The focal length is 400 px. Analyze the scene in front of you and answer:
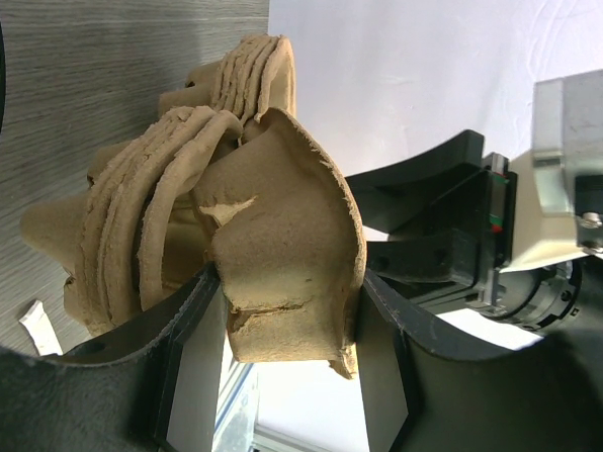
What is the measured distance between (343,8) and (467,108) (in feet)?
0.552

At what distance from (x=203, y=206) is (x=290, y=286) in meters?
0.044

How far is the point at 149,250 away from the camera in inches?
5.07

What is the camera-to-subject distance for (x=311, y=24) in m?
0.428

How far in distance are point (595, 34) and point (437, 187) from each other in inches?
11.69

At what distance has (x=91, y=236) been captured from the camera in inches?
5.26

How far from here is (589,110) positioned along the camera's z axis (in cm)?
13.2

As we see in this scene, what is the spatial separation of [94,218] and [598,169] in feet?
0.537

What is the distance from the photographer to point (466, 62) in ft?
1.317

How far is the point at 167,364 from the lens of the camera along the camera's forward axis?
0.074m

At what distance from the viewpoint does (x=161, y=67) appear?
24.7 cm

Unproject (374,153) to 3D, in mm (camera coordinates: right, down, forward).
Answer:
(86, -85, 467)

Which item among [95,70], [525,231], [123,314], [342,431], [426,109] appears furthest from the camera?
[342,431]

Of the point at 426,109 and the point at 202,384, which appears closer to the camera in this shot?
the point at 202,384

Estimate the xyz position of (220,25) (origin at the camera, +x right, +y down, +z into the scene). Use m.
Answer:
(-0.063, -0.154, 0.301)

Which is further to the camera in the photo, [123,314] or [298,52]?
[298,52]

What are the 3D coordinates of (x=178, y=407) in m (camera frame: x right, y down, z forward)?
(-0.025, 0.037, 0.080)

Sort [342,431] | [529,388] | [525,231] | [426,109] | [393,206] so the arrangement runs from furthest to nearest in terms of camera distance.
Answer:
[342,431] → [426,109] → [393,206] → [525,231] → [529,388]

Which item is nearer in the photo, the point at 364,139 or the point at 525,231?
the point at 525,231

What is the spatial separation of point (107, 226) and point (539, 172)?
0.477ft

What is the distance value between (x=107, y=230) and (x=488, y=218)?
0.508ft

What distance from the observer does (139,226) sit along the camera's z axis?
0.435 feet

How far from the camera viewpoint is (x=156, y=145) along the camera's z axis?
5.60 inches
